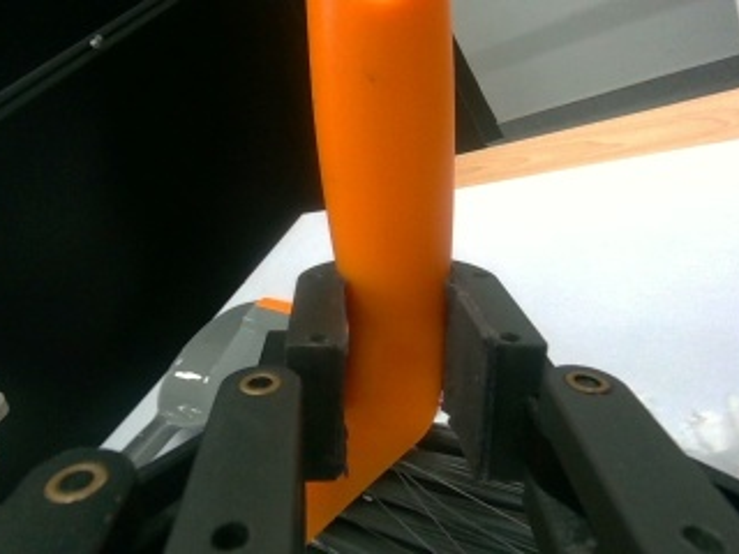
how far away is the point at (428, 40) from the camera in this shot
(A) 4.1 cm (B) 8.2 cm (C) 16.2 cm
(B) 8.2 cm
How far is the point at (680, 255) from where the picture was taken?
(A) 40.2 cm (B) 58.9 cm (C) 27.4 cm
(C) 27.4 cm
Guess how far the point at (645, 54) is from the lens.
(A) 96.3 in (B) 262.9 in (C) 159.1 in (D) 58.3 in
(D) 58.3 in
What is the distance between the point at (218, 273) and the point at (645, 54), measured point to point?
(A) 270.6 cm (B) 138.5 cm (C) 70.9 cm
(B) 138.5 cm
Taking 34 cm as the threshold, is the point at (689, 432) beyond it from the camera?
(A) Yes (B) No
(B) No
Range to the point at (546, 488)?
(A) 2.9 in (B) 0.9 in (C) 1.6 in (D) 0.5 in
(A) 2.9 in
